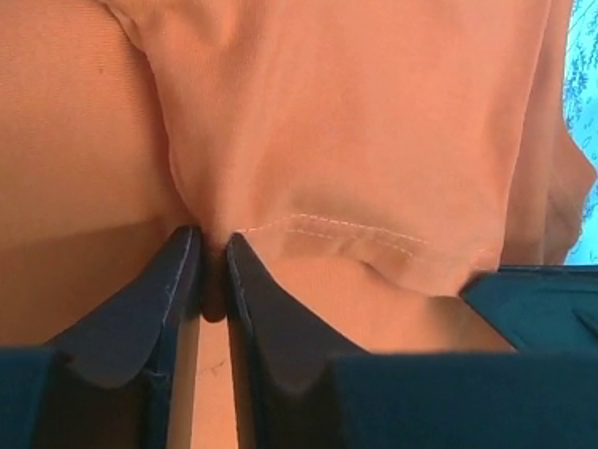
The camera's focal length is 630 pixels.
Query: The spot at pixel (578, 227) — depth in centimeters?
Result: 30.1
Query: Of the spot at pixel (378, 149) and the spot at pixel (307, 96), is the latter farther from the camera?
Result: no
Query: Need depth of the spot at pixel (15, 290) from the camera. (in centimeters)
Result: 12.4
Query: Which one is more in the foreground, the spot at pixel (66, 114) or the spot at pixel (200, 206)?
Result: spot at pixel (66, 114)
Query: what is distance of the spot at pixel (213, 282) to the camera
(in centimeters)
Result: 14.7
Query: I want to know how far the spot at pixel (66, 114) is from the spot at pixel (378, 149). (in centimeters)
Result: 8.9
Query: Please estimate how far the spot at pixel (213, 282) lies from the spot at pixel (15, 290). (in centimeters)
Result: 4.4
